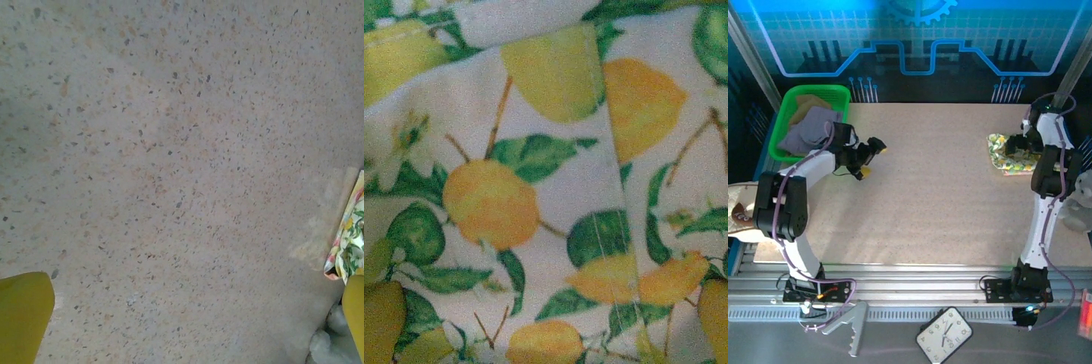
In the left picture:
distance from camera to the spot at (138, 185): 0.173 meters.
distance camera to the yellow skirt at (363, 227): 0.455 meters.
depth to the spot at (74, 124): 0.137 meters.
